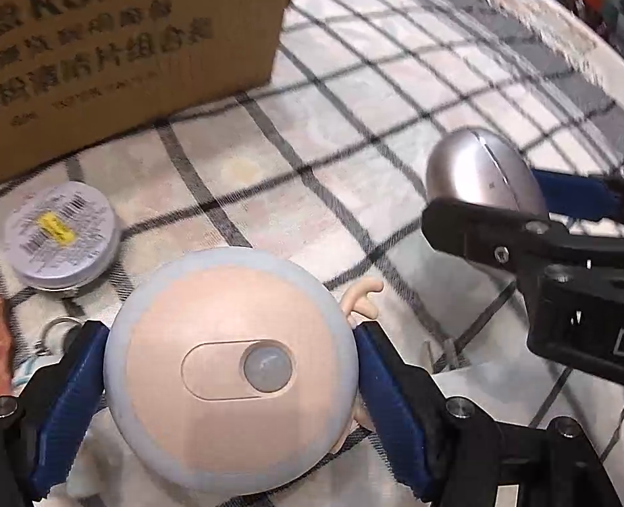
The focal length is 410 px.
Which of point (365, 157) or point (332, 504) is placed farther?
point (365, 157)

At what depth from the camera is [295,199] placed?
0.633 ft

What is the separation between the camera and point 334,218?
193 millimetres

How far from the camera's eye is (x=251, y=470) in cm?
9.2

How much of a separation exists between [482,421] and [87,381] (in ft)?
0.307

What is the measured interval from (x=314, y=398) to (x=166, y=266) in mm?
54

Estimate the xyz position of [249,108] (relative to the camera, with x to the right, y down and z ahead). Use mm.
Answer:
(-34, -82, 217)

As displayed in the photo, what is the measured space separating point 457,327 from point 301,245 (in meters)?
0.083

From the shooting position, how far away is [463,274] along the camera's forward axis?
0.641 feet

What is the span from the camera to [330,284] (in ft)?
0.575

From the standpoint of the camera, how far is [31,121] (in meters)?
0.139

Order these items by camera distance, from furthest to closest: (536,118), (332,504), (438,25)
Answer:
1. (438,25)
2. (536,118)
3. (332,504)

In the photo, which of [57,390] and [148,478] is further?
[148,478]

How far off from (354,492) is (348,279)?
9.0 centimetres

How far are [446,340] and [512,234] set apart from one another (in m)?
0.083

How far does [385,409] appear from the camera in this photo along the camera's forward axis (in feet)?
0.304

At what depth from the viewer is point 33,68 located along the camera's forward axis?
4.70 inches

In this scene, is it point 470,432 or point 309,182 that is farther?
point 309,182

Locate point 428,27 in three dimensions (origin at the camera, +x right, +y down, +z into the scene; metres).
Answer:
(0.120, -0.207, 0.330)

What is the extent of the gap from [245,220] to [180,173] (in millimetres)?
41

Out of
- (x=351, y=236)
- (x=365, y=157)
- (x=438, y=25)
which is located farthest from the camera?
(x=438, y=25)

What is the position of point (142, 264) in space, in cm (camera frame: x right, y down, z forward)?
(-7.0, 0.5, 15.8)

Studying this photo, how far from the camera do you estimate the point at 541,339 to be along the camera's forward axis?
3.05 inches
